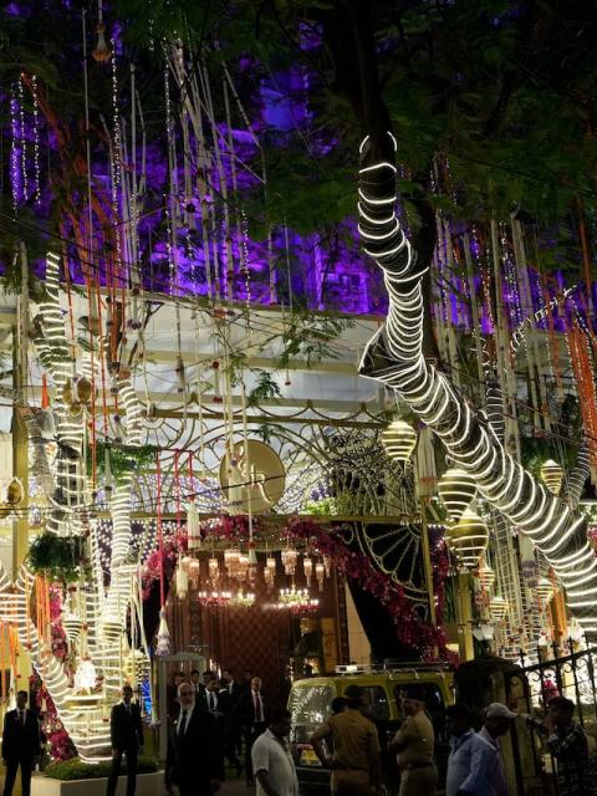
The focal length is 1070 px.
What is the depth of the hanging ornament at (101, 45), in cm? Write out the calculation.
Edges: (103, 28), (97, 62)
Actual size ≈ 19.4 cm
Size in the image = √((103 − 97)² + (62 − 28)²) = 35 px
Depth = focal length × actual size / size in the image = 1070 × 19.4 / 35 = 593.1 cm
